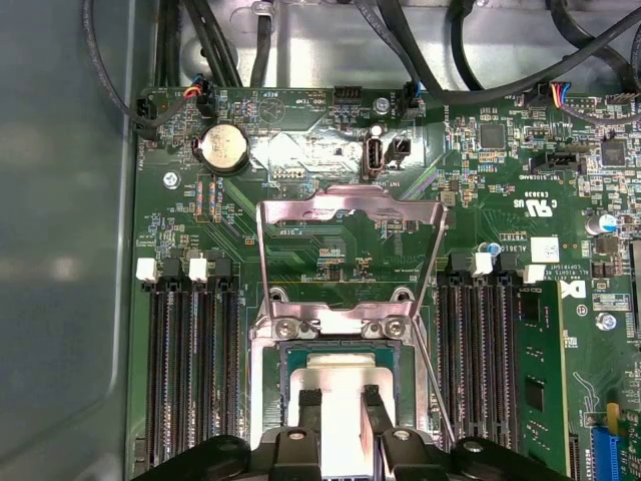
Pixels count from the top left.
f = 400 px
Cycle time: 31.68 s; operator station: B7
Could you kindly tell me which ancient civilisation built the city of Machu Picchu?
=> Machu Picchu was built by the Inca civilisation.
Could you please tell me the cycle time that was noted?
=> 31.68 s
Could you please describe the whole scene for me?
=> The photo looks down at a green circuit board inside a grey metal case, with black cables running along the top. A silver metal frame stands open over a processor socket, with rows of black memory slots on either side. Black gripper fingers reach in from the bottom edge towards a shiny silver plate at the socket.
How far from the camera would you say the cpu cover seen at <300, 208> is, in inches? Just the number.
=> 5.0
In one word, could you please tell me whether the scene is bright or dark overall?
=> Bright
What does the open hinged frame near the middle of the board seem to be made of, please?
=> It seems to be made of shiny, silver-coloured metal.
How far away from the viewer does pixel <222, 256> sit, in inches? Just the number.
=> 6.9
